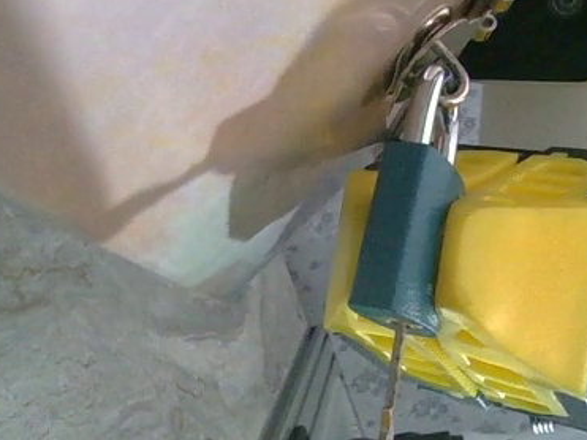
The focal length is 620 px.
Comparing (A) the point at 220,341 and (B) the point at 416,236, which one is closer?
(B) the point at 416,236

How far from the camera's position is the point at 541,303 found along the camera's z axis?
3.69 inches

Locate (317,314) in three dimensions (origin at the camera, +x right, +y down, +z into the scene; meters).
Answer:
(0.031, 0.120, 0.790)

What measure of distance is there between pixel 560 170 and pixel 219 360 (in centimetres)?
39.0

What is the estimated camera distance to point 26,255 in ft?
1.026

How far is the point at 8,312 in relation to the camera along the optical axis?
29.1cm

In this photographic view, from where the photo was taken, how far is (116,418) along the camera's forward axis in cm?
33.9

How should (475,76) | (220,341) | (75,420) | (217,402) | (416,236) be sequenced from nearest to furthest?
1. (416,236)
2. (475,76)
3. (75,420)
4. (217,402)
5. (220,341)

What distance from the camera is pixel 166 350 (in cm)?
40.8

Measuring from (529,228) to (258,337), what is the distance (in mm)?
489

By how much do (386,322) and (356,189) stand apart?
0.024 meters

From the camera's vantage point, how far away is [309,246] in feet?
2.529

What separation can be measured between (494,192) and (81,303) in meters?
0.284

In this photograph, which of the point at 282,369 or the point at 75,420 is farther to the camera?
the point at 282,369

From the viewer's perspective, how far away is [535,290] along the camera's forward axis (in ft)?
0.306

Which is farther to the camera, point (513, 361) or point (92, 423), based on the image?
point (92, 423)

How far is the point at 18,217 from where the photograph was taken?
1.039ft

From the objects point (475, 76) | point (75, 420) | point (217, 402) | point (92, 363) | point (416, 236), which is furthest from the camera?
point (217, 402)

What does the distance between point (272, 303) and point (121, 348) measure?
28.2cm

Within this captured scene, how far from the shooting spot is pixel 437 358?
0.118 meters

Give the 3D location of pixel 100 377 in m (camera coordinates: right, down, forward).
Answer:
(-0.101, 0.083, 0.337)

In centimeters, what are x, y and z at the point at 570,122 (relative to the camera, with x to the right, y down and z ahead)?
(7.6, -2.7, 16.4)

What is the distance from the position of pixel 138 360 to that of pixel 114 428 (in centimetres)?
4.9
